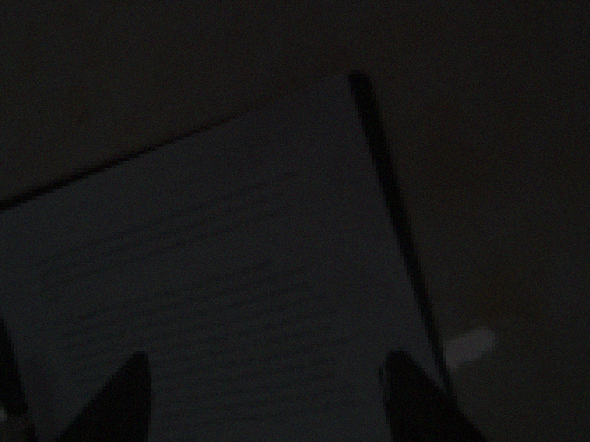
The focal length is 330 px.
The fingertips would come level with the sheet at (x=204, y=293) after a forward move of 5.7 centimeters.
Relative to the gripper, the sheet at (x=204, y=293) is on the left.
